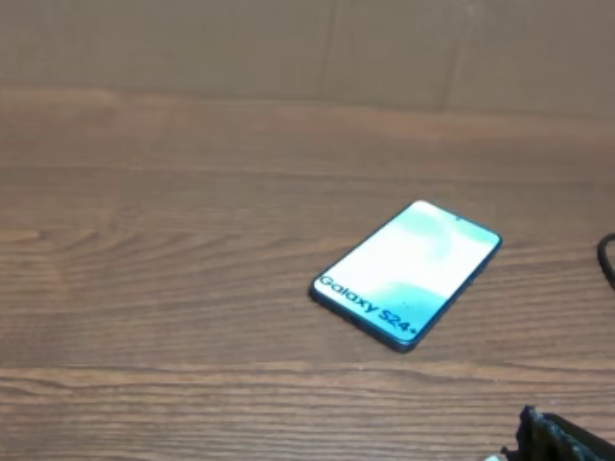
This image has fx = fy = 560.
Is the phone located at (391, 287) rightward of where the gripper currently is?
Yes

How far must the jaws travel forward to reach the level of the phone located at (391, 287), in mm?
245 mm

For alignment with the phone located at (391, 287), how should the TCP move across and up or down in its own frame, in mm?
Right: 88 mm, down: 119 mm

